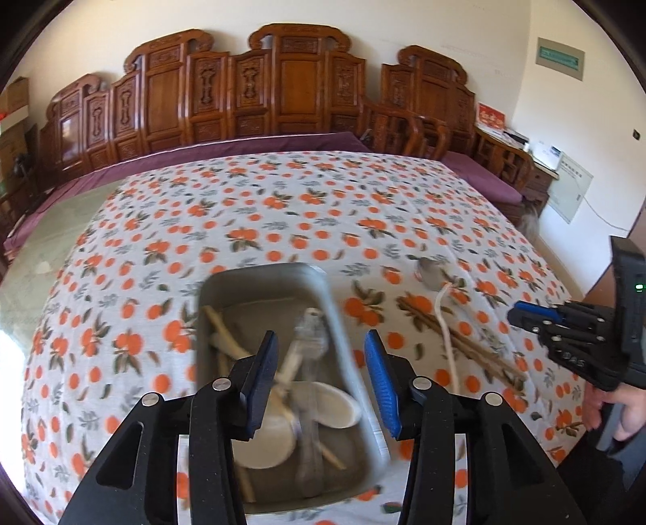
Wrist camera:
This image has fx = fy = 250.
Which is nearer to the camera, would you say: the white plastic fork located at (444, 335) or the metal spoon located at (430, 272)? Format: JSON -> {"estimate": "white plastic fork"}
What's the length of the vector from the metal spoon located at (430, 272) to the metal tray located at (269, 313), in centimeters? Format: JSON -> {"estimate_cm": 21.9}
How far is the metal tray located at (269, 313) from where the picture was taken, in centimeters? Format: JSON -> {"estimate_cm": 26.3}
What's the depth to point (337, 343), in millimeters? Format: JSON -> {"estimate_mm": 221}
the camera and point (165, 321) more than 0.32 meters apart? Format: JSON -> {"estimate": false}
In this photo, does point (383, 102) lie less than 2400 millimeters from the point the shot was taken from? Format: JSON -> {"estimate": true}
